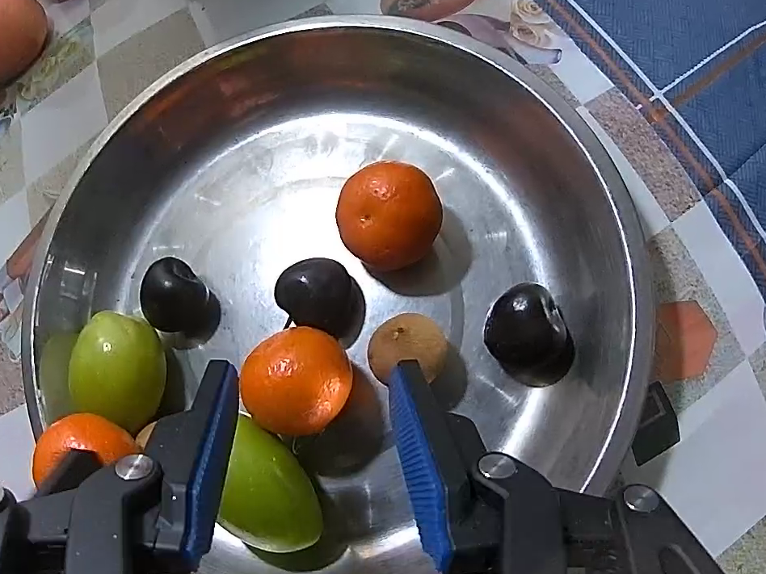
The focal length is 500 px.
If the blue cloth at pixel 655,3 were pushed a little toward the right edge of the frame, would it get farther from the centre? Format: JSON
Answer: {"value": "yes"}
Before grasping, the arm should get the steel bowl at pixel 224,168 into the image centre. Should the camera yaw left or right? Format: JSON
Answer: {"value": "left"}
